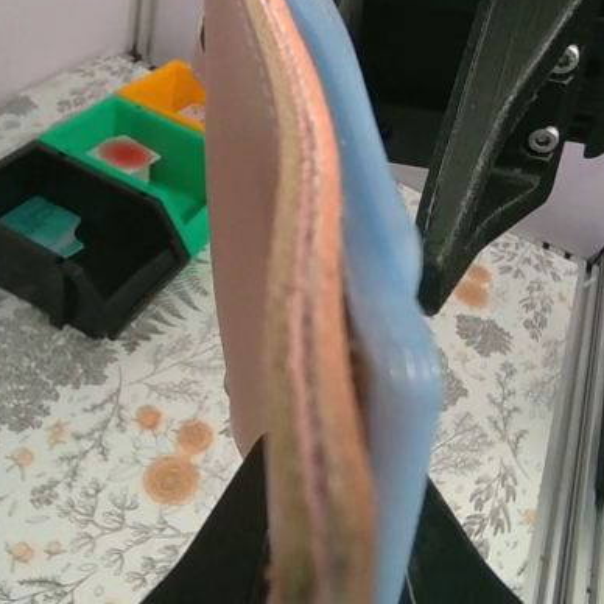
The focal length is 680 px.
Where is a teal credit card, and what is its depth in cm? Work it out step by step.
Location: (39, 218)
Endpoints: (17, 207), (80, 241)
Size in pixels = sqrt((80 - 17)^2 + (241 - 207)^2) = 72 px
Real size ≈ 6.6 cm
Distance from the camera = focal length * real size / size in pixels = 680 * 6.6 / 72 = 62.3 cm
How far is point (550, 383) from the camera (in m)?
0.662
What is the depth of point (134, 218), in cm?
61.7
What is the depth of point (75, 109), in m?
0.823
